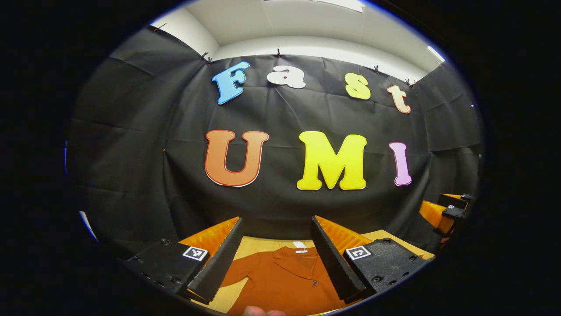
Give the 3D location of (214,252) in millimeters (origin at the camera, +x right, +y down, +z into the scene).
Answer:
(-46, 73, 71)

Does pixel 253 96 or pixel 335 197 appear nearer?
pixel 335 197

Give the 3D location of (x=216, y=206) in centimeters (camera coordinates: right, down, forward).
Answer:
(-30.0, 24.3, 58.7)

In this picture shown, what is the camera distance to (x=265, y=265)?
0.371m

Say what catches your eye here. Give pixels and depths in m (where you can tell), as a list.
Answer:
- garment (280, 281)
- label (300, 245): 0.547 m
- table (258, 245): 0.532 m

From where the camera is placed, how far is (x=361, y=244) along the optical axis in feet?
0.245

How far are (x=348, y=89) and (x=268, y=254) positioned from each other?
1.031 m

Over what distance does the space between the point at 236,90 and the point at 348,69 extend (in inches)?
29.71

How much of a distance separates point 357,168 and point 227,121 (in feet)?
2.255

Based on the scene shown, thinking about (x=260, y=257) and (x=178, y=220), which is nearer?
(x=260, y=257)

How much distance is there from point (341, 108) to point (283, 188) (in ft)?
1.755

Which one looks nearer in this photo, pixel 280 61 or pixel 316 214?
pixel 316 214

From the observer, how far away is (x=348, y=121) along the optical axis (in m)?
0.616

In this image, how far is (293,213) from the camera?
57.2 centimetres

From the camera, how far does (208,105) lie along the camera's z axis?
65.9cm

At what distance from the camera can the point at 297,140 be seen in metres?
0.610

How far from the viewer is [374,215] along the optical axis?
0.574 metres

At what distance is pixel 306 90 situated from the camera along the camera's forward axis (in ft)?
2.144
